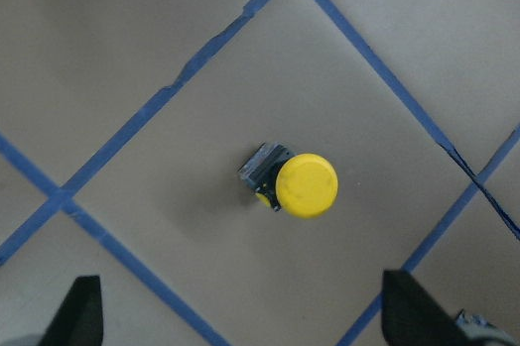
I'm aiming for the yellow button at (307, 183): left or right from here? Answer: right
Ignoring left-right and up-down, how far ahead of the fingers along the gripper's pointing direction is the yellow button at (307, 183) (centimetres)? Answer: 11.1
